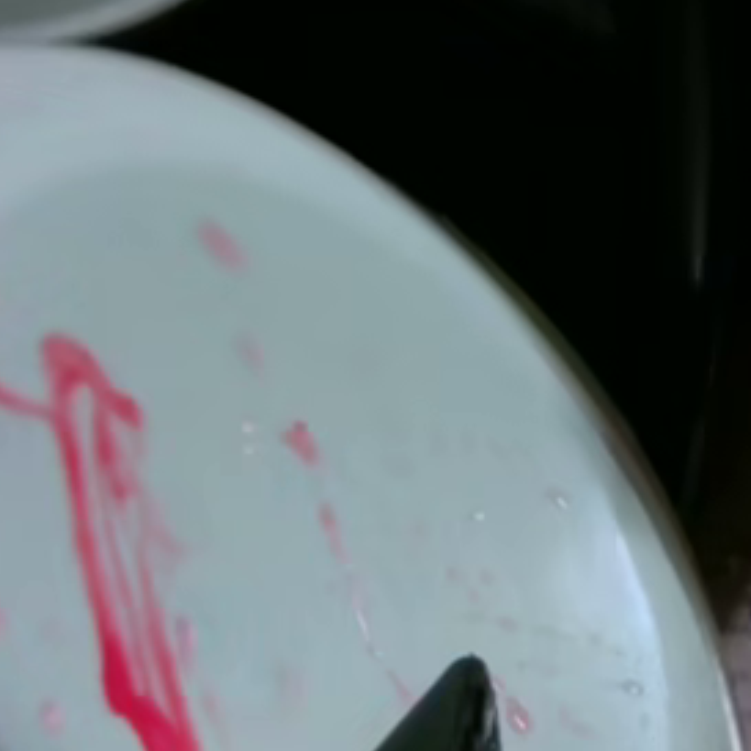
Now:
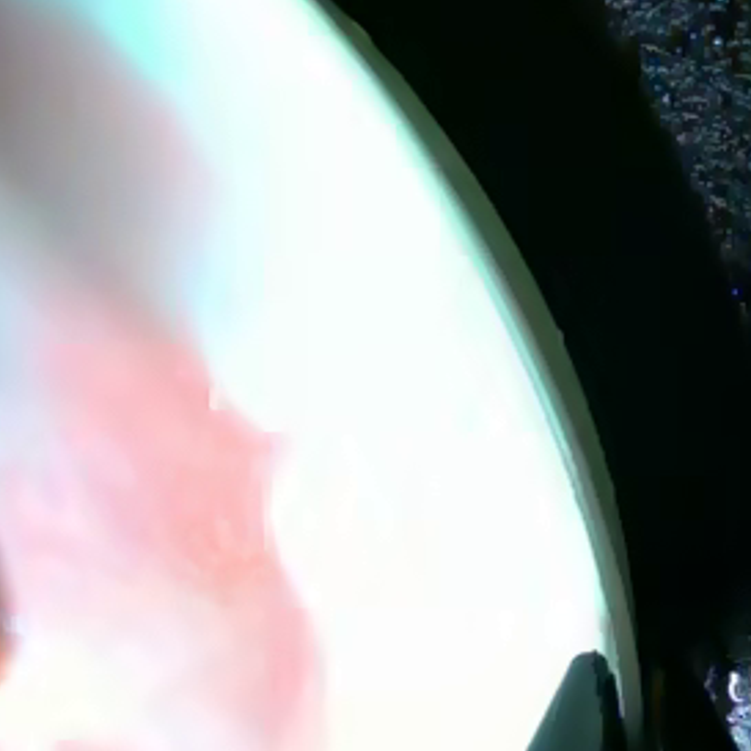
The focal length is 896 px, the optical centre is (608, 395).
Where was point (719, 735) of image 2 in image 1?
on the gripper
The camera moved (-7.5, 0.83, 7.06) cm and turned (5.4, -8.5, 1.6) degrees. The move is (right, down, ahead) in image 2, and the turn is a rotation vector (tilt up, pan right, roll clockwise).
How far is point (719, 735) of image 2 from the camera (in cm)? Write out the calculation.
In image 1: it moves with the camera, so can't triangulate
Depth ≈ 7.3 cm
